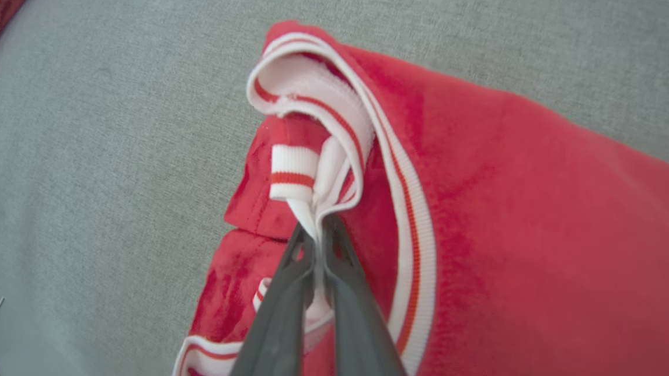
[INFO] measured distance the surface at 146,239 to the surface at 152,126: 0.076 meters
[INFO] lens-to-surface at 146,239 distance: 0.177 meters
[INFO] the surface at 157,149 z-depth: 0.187 meters
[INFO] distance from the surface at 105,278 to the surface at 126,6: 0.219 meters
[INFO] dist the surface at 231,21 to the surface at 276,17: 0.034 meters
